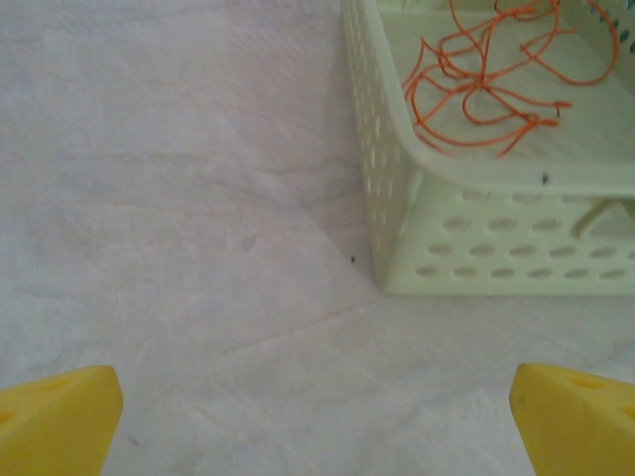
Q1. depth from camera for the surface at <463, 24>
Report lengths in cm. No need to be exact.
A1. 31 centimetres

Q2. What's the depth of the surface at <475, 47> in this frame (cm)? No need to be exact.
A2. 29 centimetres

Q3. I'm checking: the surface at <169, 282> further than 34 centimetres from the camera?
A3. no

Q4. Estimate the camera's range to the surface at <423, 80>. Report lengths in cm. No need to be exact.
A4. 26 centimetres

